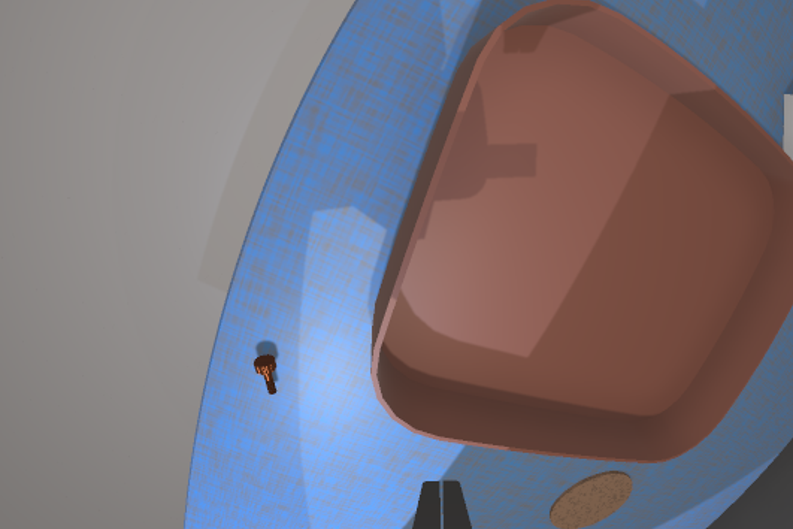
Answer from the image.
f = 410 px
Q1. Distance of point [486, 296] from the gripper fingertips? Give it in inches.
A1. 5.5

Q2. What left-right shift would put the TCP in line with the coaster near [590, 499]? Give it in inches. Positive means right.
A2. 6.1

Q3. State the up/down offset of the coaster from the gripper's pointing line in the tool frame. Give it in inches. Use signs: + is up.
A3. -9.3

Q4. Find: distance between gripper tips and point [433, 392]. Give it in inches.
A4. 5.6

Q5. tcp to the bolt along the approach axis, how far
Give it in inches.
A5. 4.3

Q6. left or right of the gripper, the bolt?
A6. left

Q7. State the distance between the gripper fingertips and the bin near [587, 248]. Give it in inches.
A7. 6.8

